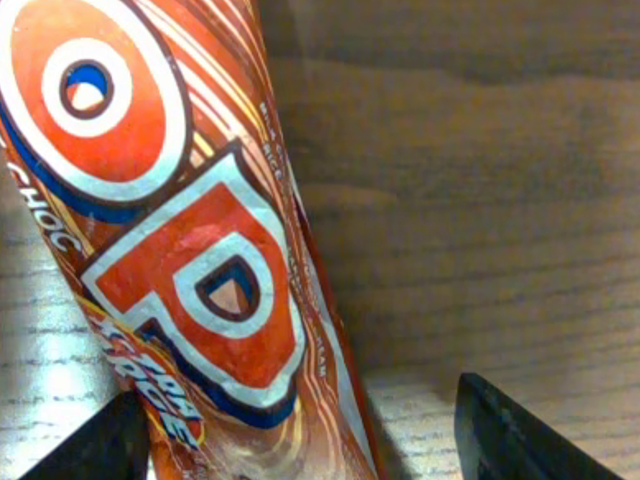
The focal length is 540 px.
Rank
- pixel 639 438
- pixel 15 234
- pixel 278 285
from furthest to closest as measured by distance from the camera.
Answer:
pixel 639 438, pixel 15 234, pixel 278 285

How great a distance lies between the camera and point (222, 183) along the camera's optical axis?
0.061 m

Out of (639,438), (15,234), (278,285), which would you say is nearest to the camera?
(278,285)

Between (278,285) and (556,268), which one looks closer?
(278,285)

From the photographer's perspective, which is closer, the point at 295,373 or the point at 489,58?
the point at 295,373

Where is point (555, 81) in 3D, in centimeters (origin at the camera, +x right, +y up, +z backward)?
(4.2, 2.8, -9.8)

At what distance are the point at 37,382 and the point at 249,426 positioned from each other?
0.048 m

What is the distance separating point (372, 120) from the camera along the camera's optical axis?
9.4 centimetres

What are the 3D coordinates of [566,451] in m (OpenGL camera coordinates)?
(0.031, -0.026, -0.069)

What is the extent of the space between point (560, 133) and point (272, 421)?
7.2cm

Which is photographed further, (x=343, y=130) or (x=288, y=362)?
(x=343, y=130)

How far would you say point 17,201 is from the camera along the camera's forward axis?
87 mm

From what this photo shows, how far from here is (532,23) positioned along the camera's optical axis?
95 mm

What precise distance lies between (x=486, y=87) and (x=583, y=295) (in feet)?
0.144

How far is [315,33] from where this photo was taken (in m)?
0.090

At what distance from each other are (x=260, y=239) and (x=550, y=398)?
0.248 feet

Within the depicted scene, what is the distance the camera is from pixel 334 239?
9.6 cm

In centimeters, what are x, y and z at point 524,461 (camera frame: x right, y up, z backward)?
(2.5, -2.8, -6.8)

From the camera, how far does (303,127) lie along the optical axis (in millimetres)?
92

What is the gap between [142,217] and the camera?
2.37 inches

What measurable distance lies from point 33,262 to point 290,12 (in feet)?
0.202

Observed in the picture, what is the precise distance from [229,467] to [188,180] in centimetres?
4.0

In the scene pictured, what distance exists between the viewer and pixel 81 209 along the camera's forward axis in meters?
0.060
